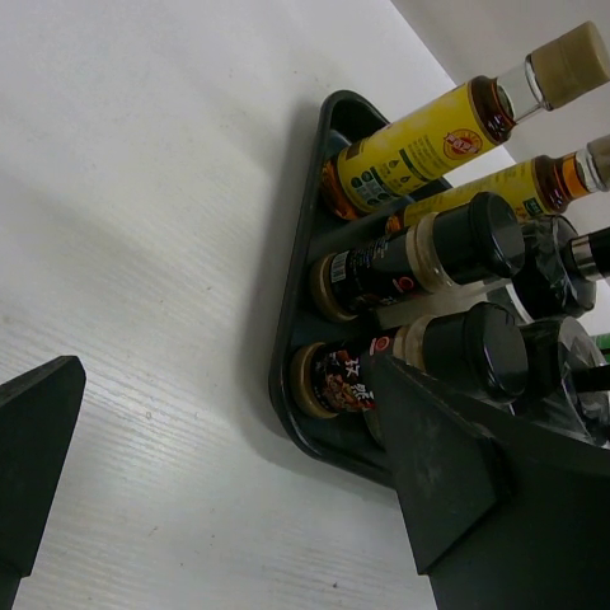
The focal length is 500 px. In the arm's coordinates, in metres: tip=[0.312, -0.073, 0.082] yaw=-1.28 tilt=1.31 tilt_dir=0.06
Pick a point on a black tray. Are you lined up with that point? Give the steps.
Black tray: at (322, 231)
Where the gripper would land if it went straight down: (117, 399)
Error right in the picture ~ 0.125 m
Error up in the picture ~ 0.116 m
Picture right, in the arm's axes = (cos(yaw), sin(yaw)) = (cos(-1.28), sin(-1.28)) = (0.287, -0.958)
Picture up, in the arm's axes = (-sin(yaw), cos(yaw)) = (0.958, 0.287)
Move = error right * picture right + error up * picture up = 0.125 * (0.287, -0.958) + 0.116 * (0.958, 0.287) = (0.147, -0.086) m
Goal = tip + move = (0.312, -0.073) + (0.147, -0.086) = (0.459, -0.159) m
Distance to move = sqrt(0.147**2 + (-0.086)**2) = 0.170 m
Lined up (within 0.02 m)? 0.170 >= 0.02, so no
